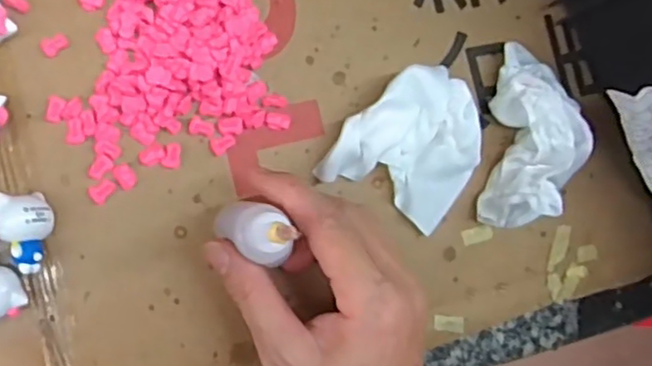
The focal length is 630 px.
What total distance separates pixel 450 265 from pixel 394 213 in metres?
0.04

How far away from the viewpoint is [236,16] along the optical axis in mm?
298

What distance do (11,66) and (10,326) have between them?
120 millimetres

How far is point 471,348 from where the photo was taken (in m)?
0.34

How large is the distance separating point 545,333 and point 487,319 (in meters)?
0.03

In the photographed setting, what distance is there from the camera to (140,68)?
287 millimetres

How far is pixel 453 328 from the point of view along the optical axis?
0.33 m

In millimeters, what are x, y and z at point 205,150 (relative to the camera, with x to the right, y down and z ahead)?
(-59, -15, 301)

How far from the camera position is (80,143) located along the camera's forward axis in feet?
0.92

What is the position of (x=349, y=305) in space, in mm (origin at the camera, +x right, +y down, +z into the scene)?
(8, 49, 254)

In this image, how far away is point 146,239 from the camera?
28.9cm

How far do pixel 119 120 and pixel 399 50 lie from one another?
0.14m

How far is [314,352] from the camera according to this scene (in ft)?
0.84

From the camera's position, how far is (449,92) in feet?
1.03

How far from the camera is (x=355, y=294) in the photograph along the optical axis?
252 mm

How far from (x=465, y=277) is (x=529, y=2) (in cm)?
14.8

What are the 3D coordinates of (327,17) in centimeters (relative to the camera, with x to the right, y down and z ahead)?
(-0.1, -8.2, 32.5)
